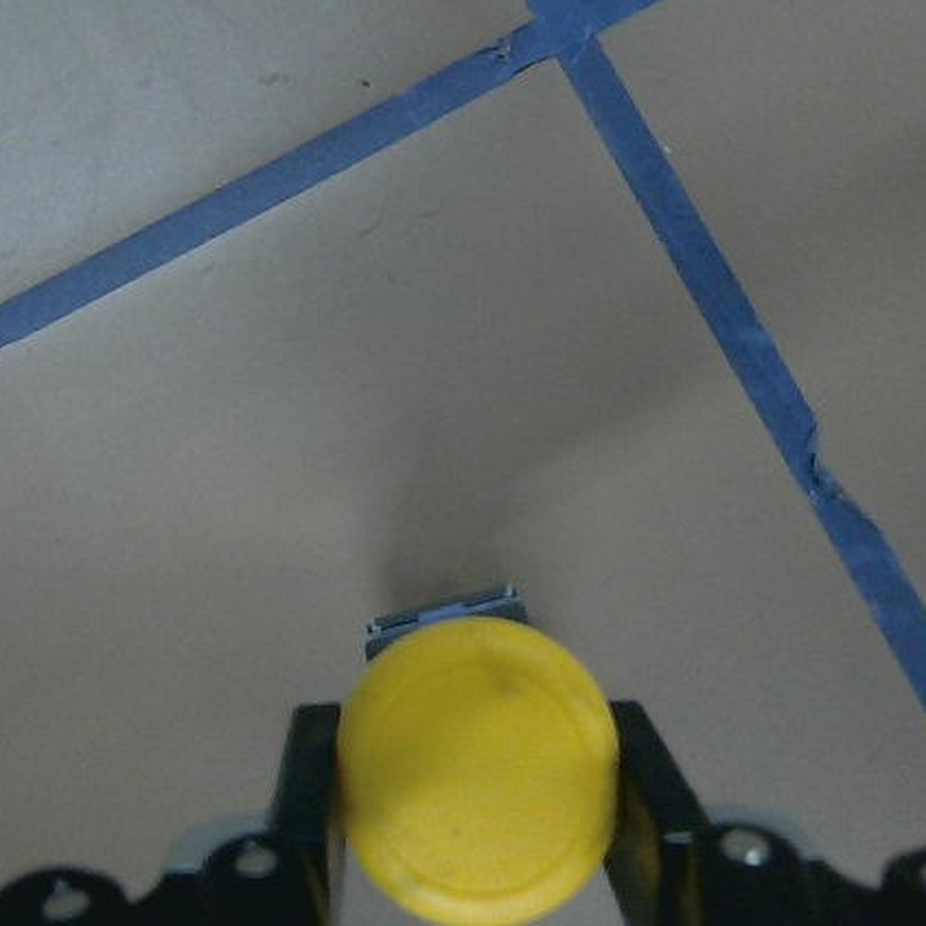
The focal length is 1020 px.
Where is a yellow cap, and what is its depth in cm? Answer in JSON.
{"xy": [478, 730], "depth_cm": 13.9}
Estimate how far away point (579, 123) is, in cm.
23.0
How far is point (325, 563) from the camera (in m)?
0.230
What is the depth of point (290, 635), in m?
0.230
